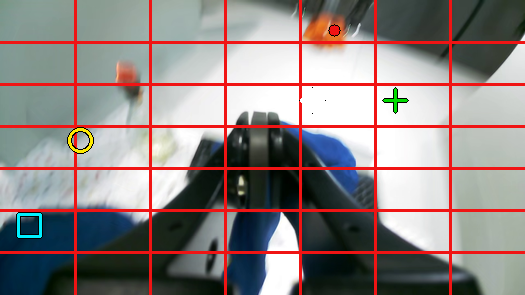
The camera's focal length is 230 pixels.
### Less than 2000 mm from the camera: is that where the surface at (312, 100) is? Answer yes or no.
yes

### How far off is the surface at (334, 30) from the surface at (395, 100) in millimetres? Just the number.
432

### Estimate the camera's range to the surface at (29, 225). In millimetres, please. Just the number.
403

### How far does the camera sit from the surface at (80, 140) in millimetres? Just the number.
523

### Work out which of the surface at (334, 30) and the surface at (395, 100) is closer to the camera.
surface at (395, 100)

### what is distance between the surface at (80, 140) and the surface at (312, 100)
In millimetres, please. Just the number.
637

